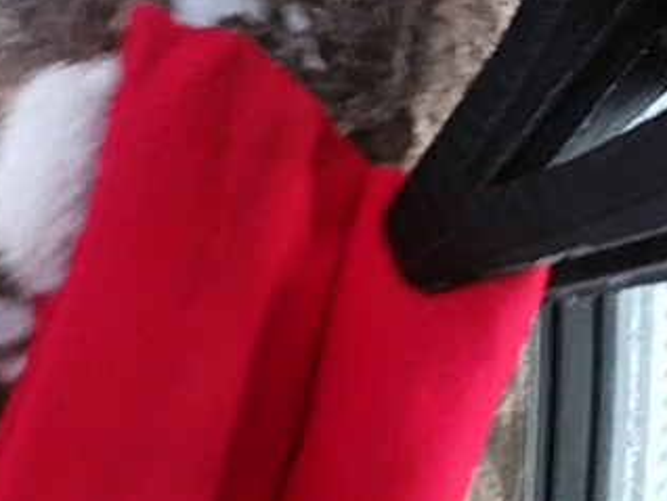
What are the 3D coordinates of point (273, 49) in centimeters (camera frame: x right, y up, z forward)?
(-0.9, 3.1, 10.8)

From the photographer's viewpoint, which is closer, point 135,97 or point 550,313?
point 135,97

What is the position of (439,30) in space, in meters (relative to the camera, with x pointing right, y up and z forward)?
(0.022, 0.045, 0.141)

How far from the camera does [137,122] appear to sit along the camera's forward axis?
0.09 m

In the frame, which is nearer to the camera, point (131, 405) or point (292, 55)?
point (131, 405)

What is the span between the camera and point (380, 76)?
0.417ft

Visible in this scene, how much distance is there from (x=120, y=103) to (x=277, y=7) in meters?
0.04

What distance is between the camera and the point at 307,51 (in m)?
0.11

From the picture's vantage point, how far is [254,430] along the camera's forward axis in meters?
0.10

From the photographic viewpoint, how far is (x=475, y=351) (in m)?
0.10

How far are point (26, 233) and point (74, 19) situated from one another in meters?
0.03

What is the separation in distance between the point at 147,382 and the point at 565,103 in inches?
2.85

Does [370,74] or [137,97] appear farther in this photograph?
[370,74]

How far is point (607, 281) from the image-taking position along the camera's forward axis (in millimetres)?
100

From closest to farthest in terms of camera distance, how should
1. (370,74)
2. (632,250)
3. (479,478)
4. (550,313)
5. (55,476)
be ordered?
(55,476)
(632,250)
(370,74)
(479,478)
(550,313)

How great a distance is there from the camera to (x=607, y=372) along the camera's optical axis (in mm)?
206

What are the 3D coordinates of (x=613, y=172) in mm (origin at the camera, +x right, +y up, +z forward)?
(34, 9, 84)

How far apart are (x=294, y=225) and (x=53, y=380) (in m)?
0.04

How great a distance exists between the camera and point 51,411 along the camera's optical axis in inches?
2.92

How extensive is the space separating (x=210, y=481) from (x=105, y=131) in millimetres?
46

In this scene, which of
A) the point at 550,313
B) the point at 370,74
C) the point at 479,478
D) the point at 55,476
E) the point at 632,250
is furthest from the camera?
the point at 550,313

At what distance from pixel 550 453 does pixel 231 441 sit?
4.56 inches

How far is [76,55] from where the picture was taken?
0.08 m
